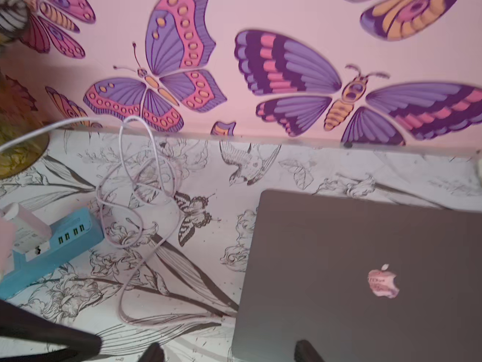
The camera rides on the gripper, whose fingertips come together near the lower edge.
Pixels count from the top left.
Prompt: How far must the end effector move forward until its tips are level with the blue power strip?
Response: 24.0 cm

Prompt: The blue power strip sideways from the fingers: how far?
Response: left 21.8 cm

